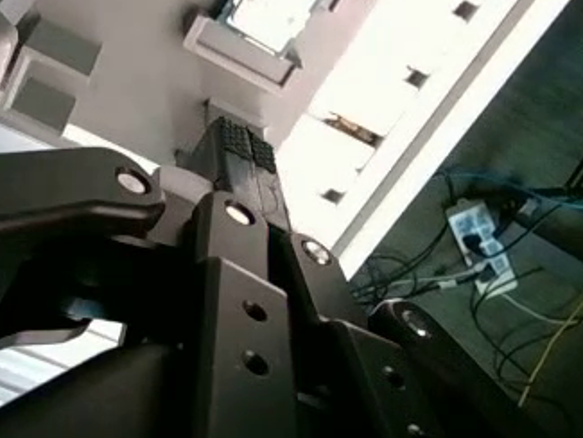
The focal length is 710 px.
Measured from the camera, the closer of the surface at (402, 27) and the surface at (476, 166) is the surface at (402, 27).
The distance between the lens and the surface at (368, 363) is 9.8cm.
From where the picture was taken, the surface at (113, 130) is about 37.2cm away.
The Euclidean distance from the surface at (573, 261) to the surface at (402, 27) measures 124.2cm.
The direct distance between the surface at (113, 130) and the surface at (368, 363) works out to 30.2cm.
